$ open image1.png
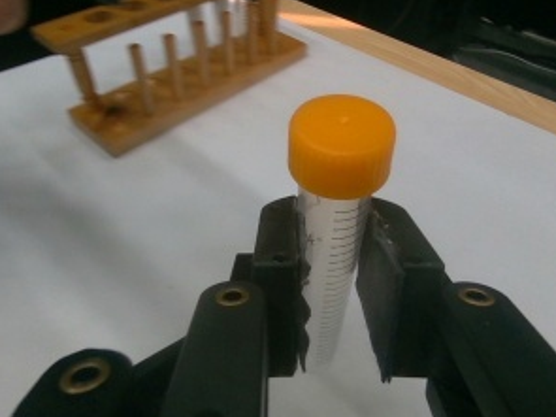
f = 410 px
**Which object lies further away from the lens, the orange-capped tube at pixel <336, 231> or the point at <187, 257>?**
the point at <187, 257>

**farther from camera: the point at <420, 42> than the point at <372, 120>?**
yes

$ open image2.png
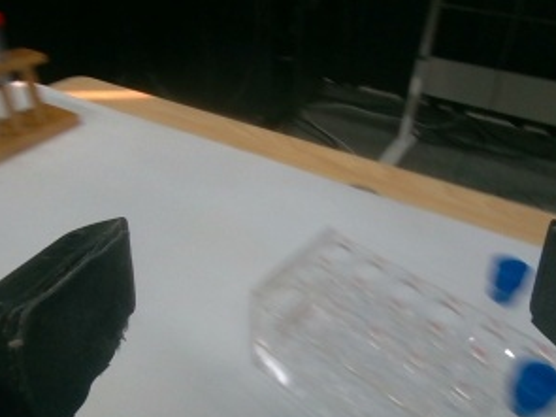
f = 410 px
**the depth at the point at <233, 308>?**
approx. 308 millimeters

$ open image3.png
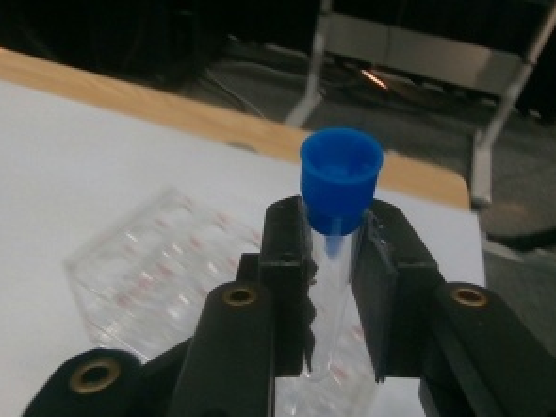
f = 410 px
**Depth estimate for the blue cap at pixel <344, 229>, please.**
approx. 77 millimeters

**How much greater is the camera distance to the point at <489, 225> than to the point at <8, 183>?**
approx. 999 millimeters

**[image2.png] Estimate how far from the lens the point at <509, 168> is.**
approx. 1688 millimeters

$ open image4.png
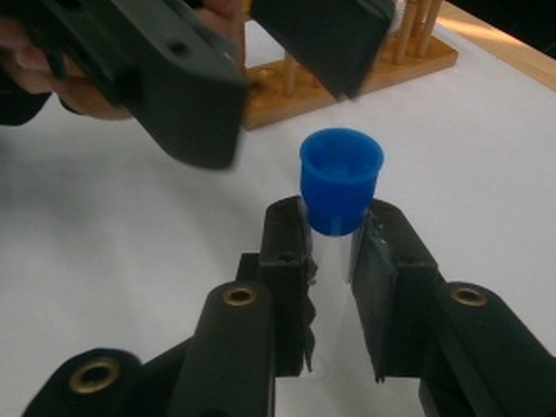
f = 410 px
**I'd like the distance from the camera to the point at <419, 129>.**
approx. 348 millimeters

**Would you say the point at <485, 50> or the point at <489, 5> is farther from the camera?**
the point at <489, 5>

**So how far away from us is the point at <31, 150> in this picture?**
approx. 329 millimeters

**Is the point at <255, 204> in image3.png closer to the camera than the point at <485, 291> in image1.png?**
no

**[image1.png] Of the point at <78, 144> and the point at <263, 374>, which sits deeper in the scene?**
the point at <78, 144>

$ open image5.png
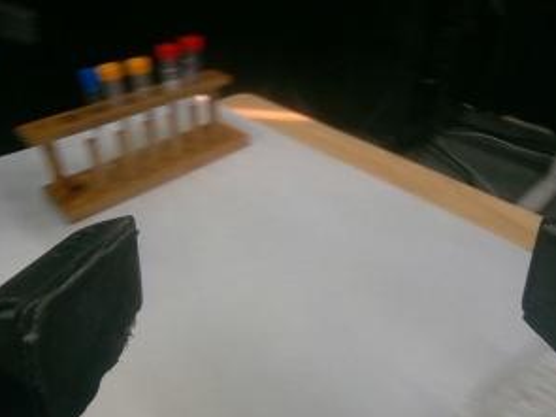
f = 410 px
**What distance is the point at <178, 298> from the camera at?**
approx. 338 millimeters

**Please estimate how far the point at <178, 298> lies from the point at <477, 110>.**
approx. 2169 millimeters

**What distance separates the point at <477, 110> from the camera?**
approx. 2099 millimeters

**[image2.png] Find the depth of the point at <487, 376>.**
approx. 222 millimeters

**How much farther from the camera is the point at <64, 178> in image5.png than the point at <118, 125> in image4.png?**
86 millimeters

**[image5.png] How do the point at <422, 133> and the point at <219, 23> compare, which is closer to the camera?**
the point at <219, 23>

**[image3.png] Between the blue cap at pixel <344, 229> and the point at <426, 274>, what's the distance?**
approx. 17 millimeters

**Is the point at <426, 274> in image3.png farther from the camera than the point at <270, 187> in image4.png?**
no

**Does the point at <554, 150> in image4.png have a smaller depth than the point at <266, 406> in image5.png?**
no

